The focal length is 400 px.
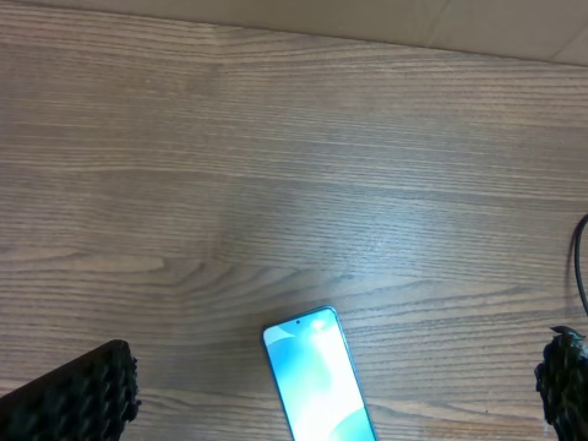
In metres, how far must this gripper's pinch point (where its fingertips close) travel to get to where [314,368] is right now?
0.307

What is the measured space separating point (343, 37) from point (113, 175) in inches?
11.19

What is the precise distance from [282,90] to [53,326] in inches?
12.76

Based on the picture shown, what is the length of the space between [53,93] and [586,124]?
0.579m

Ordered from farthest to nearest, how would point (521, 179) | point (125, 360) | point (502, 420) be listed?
point (521, 179) → point (502, 420) → point (125, 360)

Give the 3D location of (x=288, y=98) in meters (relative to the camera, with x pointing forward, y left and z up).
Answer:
(0.427, 0.005, 0.130)

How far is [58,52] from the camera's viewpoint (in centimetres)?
43.2

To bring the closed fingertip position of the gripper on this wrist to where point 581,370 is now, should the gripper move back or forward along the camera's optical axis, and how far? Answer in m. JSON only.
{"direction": "back", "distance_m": 0.017}

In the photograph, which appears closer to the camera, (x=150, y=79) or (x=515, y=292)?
(x=515, y=292)

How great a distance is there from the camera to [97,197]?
41.1 centimetres

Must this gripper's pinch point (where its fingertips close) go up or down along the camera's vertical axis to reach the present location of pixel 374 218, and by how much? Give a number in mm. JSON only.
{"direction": "up", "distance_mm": 36}

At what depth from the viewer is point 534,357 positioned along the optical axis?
389 mm

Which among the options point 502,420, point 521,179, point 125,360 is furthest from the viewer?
point 521,179

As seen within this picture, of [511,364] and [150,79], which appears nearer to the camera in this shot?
[511,364]

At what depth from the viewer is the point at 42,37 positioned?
43.4 centimetres

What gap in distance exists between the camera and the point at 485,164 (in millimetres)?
418

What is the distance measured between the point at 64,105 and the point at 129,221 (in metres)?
0.138

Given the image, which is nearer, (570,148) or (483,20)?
(483,20)

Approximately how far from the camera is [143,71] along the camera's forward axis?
1.411 ft

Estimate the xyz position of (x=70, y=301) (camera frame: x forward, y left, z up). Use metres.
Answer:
(0.397, 0.213, -0.078)

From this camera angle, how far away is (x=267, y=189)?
1.355 feet

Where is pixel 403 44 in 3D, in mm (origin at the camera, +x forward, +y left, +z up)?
(438, -124, 198)

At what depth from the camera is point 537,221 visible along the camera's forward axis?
40.9cm

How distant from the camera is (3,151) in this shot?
418 mm

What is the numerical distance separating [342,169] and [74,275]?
0.284m

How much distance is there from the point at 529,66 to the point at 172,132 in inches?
15.97

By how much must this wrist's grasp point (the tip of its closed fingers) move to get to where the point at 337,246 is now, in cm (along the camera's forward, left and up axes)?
(31.0, -3.8, 0.7)
